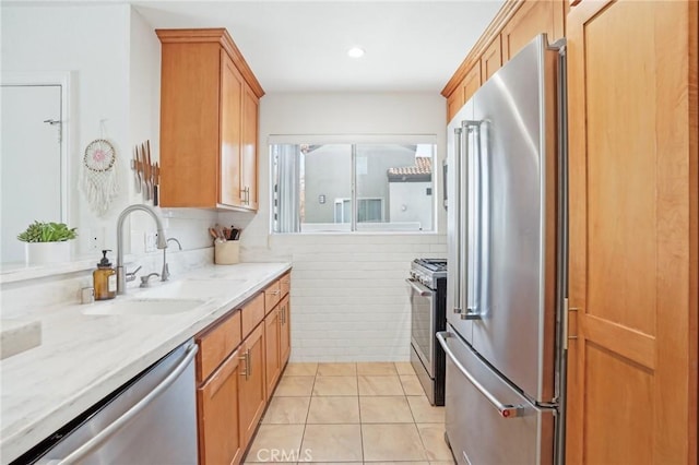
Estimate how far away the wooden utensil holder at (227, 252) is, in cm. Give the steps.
Endpoints: (214, 252), (240, 252)
Actual span ≈ 23.0 cm
Span in the image = 240 − 214 = 26 px
Focal length ≈ 360 px
Depth = focal length × actual span ÷ span in the image = 360 × 23.0 ÷ 26 = 318.5 cm
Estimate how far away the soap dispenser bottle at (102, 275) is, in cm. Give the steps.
Endpoints: (104, 249), (104, 300)
Actual span ≈ 23.0 cm
Span in the image = 300 − 249 = 51 px
Depth = focal length × actual span ÷ span in the image = 360 × 23.0 ÷ 51 = 162.4 cm
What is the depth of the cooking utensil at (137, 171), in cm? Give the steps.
Endpoints: (139, 144), (139, 193)
Actual span ≈ 27.5 cm
Span in the image = 193 − 144 = 49 px
Depth = focal length × actual span ÷ span in the image = 360 × 27.5 ÷ 49 = 202.0 cm
